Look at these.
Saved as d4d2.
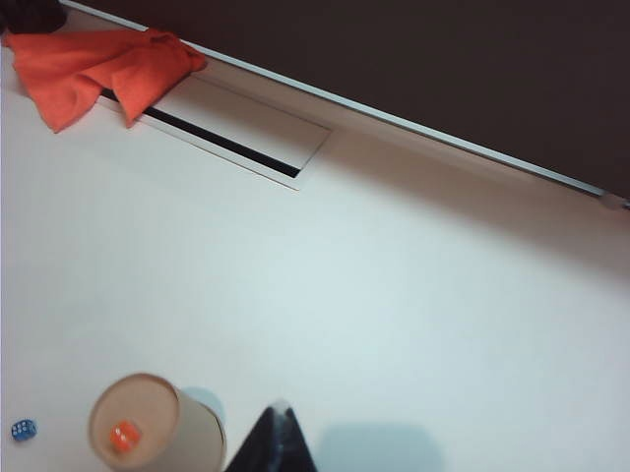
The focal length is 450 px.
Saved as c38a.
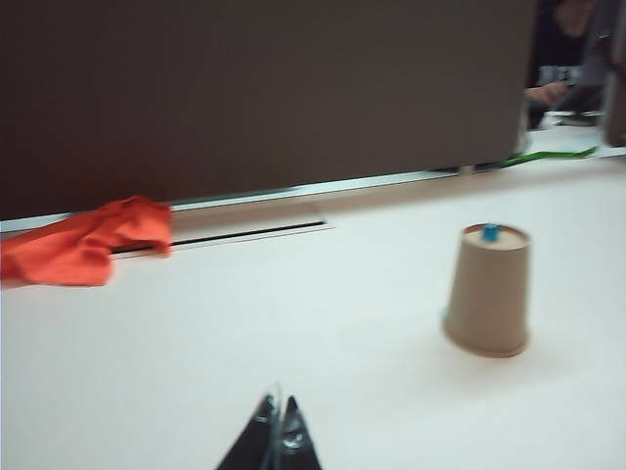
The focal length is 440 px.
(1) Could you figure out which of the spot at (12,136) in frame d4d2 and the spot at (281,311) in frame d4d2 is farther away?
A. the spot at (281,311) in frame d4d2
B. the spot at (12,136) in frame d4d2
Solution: B. the spot at (12,136) in frame d4d2
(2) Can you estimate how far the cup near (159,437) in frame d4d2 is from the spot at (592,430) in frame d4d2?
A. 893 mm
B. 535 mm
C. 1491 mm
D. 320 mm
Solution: D. 320 mm
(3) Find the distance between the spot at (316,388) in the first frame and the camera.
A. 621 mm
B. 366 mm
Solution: B. 366 mm
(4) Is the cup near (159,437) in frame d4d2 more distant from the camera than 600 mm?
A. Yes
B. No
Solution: B. No
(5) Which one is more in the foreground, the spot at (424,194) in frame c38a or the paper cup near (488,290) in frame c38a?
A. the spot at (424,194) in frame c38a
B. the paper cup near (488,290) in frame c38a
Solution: B. the paper cup near (488,290) in frame c38a
